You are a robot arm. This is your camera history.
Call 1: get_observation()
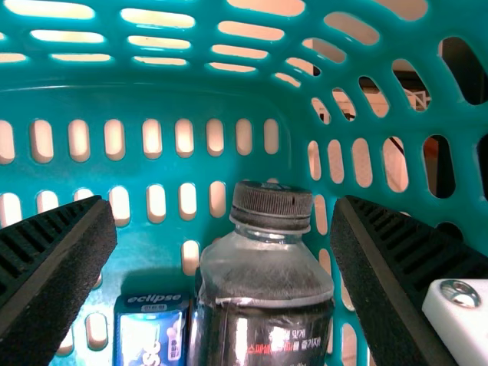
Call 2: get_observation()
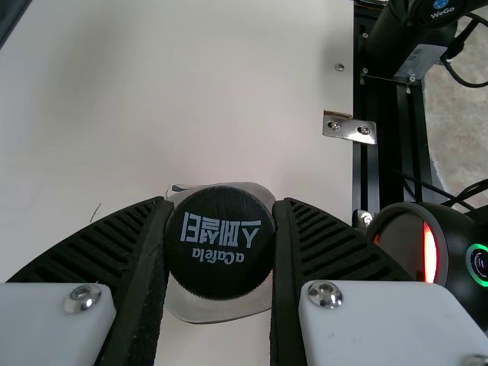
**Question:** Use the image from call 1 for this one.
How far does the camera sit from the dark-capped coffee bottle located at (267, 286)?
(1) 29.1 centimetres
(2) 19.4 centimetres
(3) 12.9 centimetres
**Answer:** (3) 12.9 centimetres

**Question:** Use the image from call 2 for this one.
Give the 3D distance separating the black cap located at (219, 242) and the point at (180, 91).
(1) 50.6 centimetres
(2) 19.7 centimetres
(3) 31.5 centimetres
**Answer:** (3) 31.5 centimetres

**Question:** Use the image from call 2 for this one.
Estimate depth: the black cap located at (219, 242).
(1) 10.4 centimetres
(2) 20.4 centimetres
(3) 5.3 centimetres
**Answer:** (1) 10.4 centimetres

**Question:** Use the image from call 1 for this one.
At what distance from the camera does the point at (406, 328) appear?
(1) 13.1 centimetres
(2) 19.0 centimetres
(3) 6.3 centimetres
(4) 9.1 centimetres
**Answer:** (3) 6.3 centimetres

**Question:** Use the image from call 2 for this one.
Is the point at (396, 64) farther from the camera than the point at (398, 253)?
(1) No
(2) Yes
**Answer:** (2) Yes

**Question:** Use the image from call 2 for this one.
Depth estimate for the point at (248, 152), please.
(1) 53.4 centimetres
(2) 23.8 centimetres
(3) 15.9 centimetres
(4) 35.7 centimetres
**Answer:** (4) 35.7 centimetres

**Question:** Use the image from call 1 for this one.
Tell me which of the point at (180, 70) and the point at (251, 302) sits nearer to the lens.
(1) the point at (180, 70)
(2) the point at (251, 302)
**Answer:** (2) the point at (251, 302)

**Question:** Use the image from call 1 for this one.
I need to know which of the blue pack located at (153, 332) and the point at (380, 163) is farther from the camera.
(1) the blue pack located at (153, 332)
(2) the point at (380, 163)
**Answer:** (1) the blue pack located at (153, 332)

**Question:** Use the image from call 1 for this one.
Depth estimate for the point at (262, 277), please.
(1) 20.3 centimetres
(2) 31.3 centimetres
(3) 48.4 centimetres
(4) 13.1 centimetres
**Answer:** (4) 13.1 centimetres

